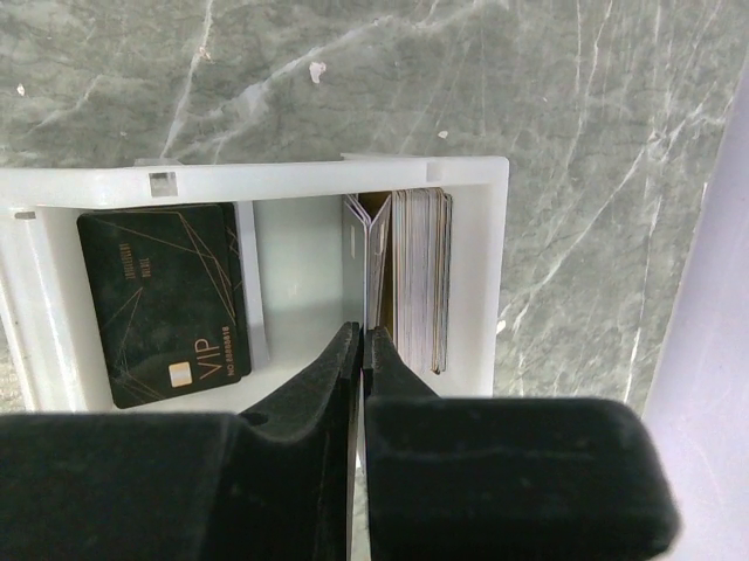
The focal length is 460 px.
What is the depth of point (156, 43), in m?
0.18
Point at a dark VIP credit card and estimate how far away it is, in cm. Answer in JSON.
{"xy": [162, 265], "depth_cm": 17.8}
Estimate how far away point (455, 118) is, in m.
0.25
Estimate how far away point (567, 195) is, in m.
0.31
